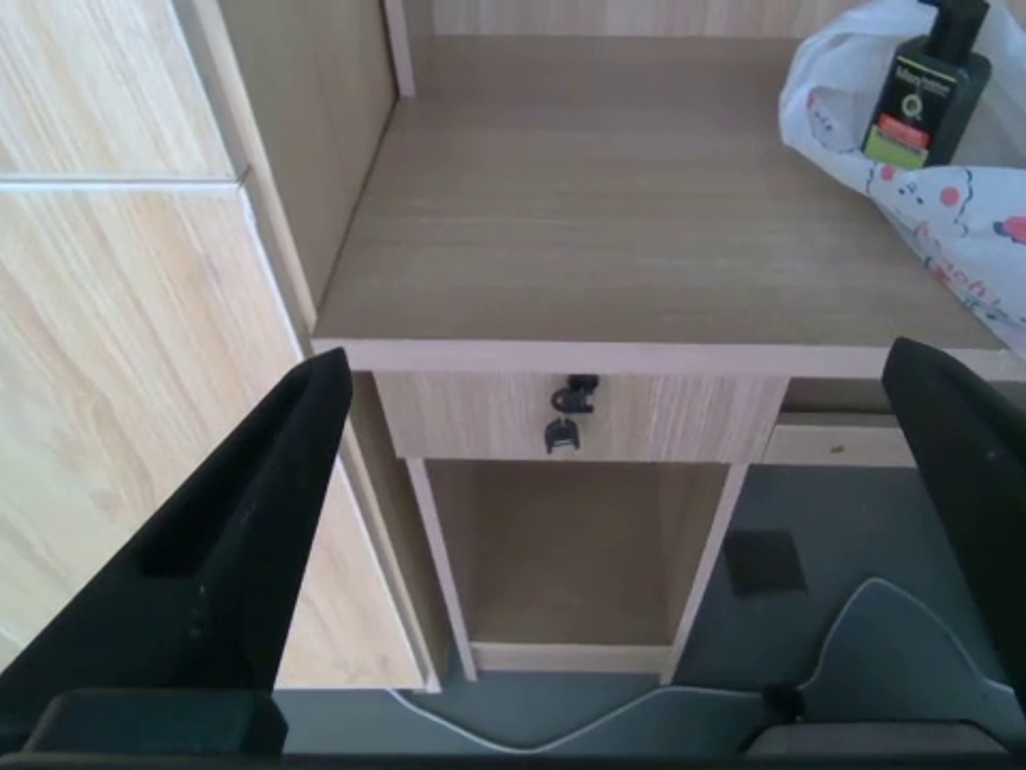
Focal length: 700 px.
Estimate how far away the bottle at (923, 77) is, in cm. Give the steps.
True size ≈ 6.5 cm
Edges: (892, 66), (979, 98)
Size in pixels = √((979 - 892)² + (98 - 66)²) = 93 px
Depth = focal length × true size / size in pixels = 700 × 6.5 / 93 = 48.9 cm
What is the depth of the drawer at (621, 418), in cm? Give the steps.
True size ≈ 28.8 cm
Edges: (387, 415), (774, 420)
Size in pixels = √((774 - 387)² + (420 - 415)²) = 387 px
Depth = focal length × true size / size in pixels = 700 × 28.8 / 387 = 52.1 cm
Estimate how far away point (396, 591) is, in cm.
73.0
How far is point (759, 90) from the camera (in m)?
0.670
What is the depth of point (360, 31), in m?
0.537
